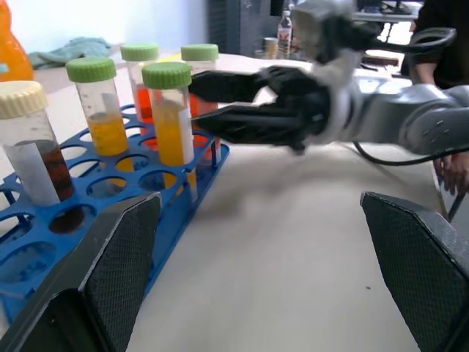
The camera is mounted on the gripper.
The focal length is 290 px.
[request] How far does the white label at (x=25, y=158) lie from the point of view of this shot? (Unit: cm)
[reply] 16.6 cm
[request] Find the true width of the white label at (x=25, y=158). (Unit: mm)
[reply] 16 mm
